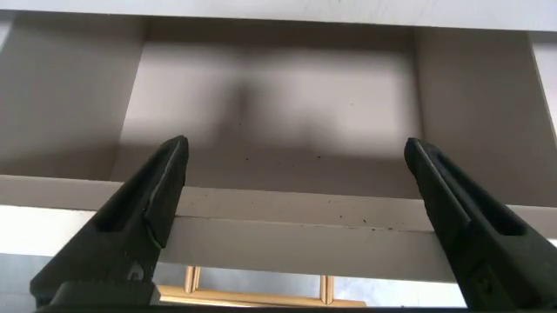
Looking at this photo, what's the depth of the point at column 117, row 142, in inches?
11.5 inches

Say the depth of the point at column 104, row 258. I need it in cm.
6.6 centimeters

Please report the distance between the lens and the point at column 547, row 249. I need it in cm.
7.1 centimeters

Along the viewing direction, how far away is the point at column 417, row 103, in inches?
12.1 inches

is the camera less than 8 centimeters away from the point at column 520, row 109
no

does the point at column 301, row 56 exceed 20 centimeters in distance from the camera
yes

